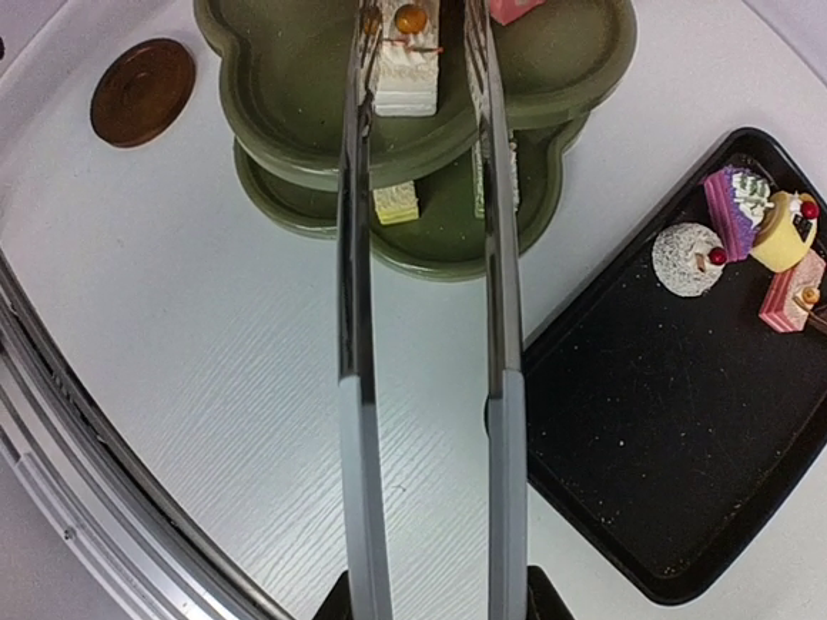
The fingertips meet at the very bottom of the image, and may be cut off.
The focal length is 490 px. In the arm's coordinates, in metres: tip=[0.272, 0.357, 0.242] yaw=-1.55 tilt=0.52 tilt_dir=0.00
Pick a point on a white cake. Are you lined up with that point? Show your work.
White cake: pixel (407, 84)
Where the gripper would land: (439, 439)
Gap right in the image ≈ -0.011 m
Gap up in the image ≈ 0.162 m
Image right, in the arm's axes = (cos(yaw), sin(yaw)) = (cos(-1.55), sin(-1.55)) = (0.021, -1.000)
Image up, in the arm's axes = (-sin(yaw), cos(yaw)) = (1.000, 0.021)
Move = gap right · image right + gap up · image up = -0.011 · (0.021, -1.000) + 0.162 · (1.000, 0.021) = (0.162, 0.014) m
Target = tip + move = (0.272, 0.357) + (0.162, 0.014) = (0.434, 0.371) m
Length of the move = √(0.162² + 0.014²) = 0.163 m
Lined up (within 0.02 m)? 0.163 ≥ 0.02, so no
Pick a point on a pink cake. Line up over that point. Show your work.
Pink cake: pixel (784, 314)
Where the gripper would land: (439, 439)
Gap right in the image ≈ 0.262 m
Gap up in the image ≈ 0.083 m
Image right, in the arm's axes = (cos(yaw), sin(yaw)) = (cos(-1.55), sin(-1.55)) = (0.021, -1.000)
Image up, in the arm's axes = (-sin(yaw), cos(yaw)) = (1.000, 0.021)
Move = gap right · image right + gap up · image up = 0.262 · (0.021, -1.000) + 0.083 · (1.000, 0.021) = (0.089, -0.260) m
Target = tip + move = (0.272, 0.357) + (0.089, -0.260) = (0.361, 0.097) m
Length of the move = √(0.089² + (-0.260)²) = 0.275 m
Lined up already (within 0.02 m)? 0.275 ≥ 0.02, so no
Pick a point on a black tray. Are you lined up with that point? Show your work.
Black tray: pixel (679, 416)
Where the gripper would land: (439, 439)
Gap right in the image ≈ 0.181 m
Gap up in the image ≈ 0.008 m
Image right, in the arm's axes = (cos(yaw), sin(yaw)) = (cos(-1.55), sin(-1.55)) = (0.021, -1.000)
Image up, in the arm's axes = (-sin(yaw), cos(yaw)) = (1.000, 0.021)
Move = gap right · image right + gap up · image up = 0.181 · (0.021, -1.000) + 0.008 · (1.000, 0.021) = (0.012, -0.181) m
Target = tip + move = (0.272, 0.357) + (0.012, -0.181) = (0.284, 0.176) m
Length of the move = √(0.012² + (-0.181)²) = 0.181 m
Lined up (within 0.02 m)? 0.181 ≥ 0.02, so no
